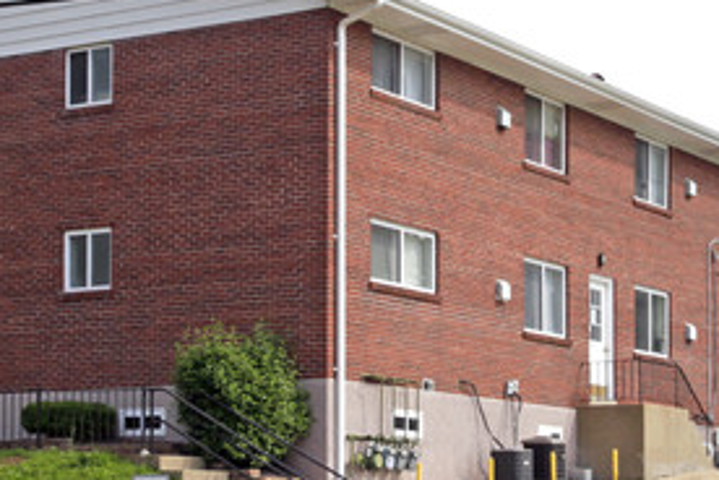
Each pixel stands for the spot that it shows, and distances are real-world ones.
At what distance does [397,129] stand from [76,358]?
5.99m

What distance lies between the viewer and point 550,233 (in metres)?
30.8

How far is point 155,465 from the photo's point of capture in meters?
23.3

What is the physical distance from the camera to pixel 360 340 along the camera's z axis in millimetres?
25738

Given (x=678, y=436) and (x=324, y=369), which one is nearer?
(x=324, y=369)

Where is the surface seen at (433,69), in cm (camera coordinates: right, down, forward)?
(115, -265, 2804)

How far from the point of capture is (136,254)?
27.3 meters

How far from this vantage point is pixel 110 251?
90.8ft

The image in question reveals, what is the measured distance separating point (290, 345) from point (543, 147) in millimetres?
7688

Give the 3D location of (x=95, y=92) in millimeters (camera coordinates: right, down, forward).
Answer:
(-4108, -2291, 28259)

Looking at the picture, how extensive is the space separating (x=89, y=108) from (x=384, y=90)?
15.4 ft

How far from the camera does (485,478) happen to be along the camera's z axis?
28393 millimetres

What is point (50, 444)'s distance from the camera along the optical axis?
82.0 ft

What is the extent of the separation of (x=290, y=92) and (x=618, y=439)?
895 cm

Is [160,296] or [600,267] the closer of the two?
[160,296]

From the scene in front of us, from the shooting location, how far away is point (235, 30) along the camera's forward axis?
26569mm

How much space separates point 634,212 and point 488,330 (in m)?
6.18

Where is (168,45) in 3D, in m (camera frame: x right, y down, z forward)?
(-2.88, -2.93, 27.33)

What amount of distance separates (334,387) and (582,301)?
312 inches

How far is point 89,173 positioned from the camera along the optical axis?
91.9 feet
